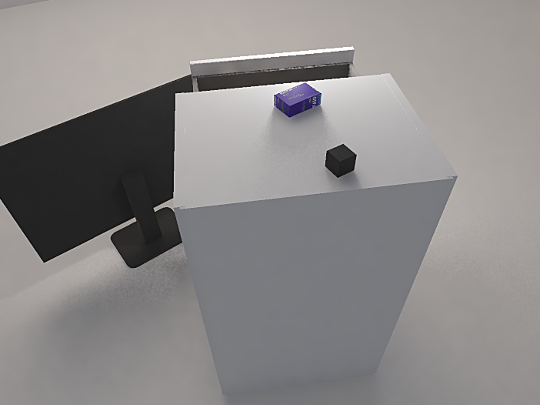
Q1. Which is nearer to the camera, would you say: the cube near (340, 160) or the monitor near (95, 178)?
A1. the cube

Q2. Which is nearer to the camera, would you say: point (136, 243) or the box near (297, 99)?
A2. the box near (297, 99)

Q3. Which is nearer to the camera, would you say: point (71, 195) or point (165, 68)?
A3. point (71, 195)

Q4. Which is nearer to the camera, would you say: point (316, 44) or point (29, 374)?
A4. point (29, 374)

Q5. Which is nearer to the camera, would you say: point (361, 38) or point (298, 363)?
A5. point (298, 363)

